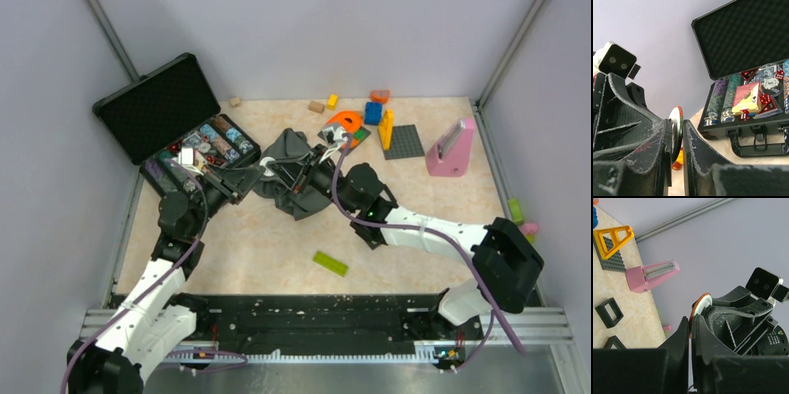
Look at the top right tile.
The brooch near <675, 118> appears at a camera distance of 0.146 meters.
The spot at pixel <779, 20> sits 0.538 meters from the camera.
In camera coordinates, the spot at pixel <696, 43> has a depth of 0.683 meters.
